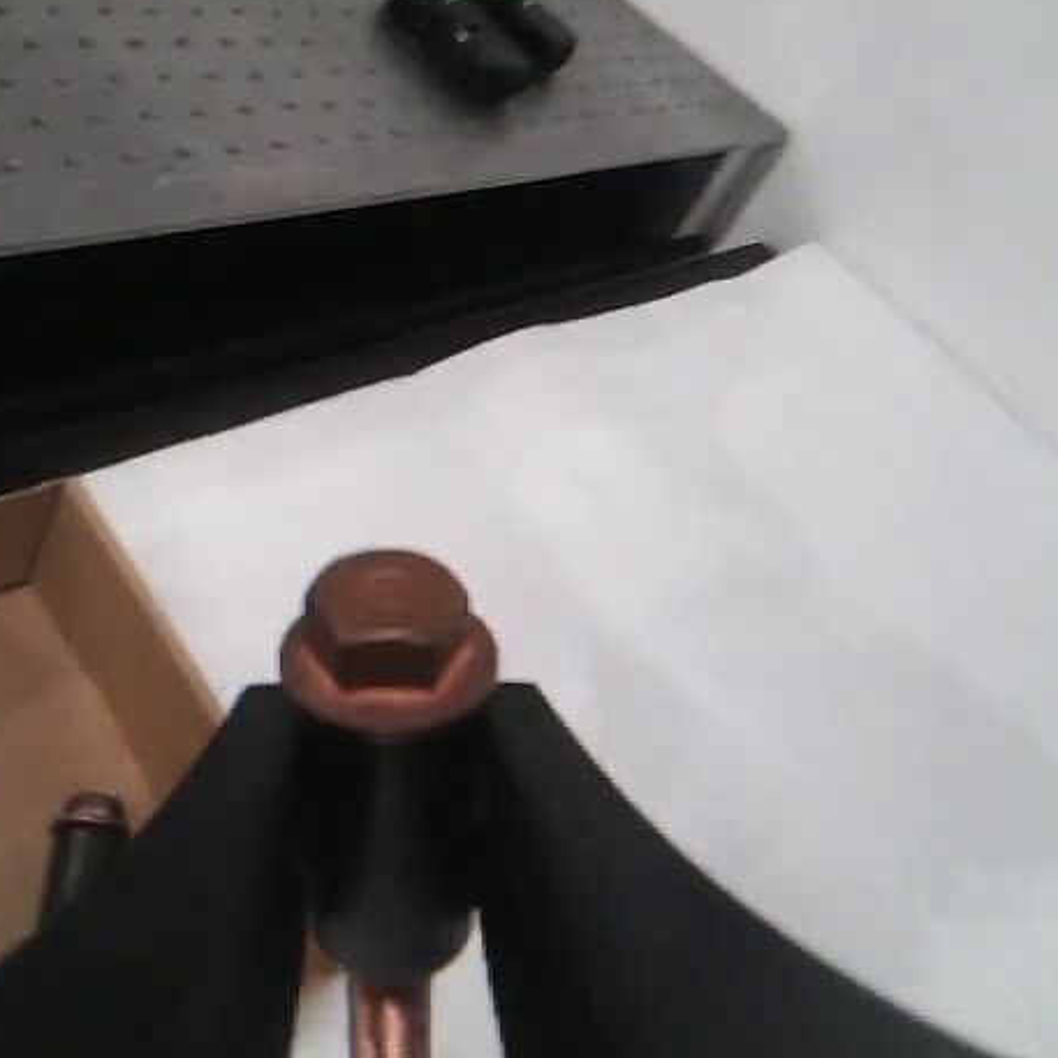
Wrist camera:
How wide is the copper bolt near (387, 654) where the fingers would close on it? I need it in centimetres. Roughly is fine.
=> About 2 centimetres.
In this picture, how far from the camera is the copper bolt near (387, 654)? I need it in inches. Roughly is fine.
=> About 4 inches.
